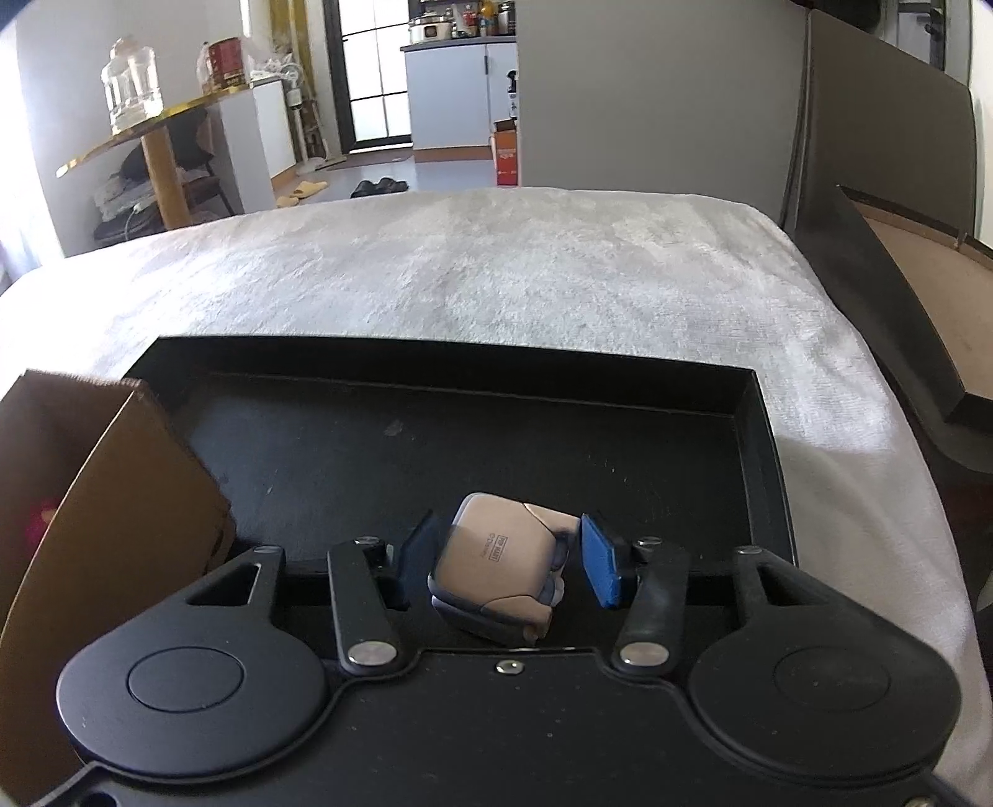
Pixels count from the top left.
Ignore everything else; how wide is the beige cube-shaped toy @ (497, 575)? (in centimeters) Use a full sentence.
The beige cube-shaped toy @ (497, 575) measures 3.3 cm across.
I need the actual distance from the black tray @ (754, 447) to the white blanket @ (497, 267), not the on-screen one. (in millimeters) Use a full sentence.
The segment joining the black tray @ (754, 447) and the white blanket @ (497, 267) has a length of 263 mm.
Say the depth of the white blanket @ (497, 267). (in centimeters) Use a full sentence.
The range from the camera to the white blanket @ (497, 267) is 37.7 cm.
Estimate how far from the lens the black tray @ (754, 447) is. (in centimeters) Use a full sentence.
The black tray @ (754, 447) is at a depth of 18.7 cm.
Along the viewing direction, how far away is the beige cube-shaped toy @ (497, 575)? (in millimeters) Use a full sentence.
The beige cube-shaped toy @ (497, 575) is at a depth of 113 mm.
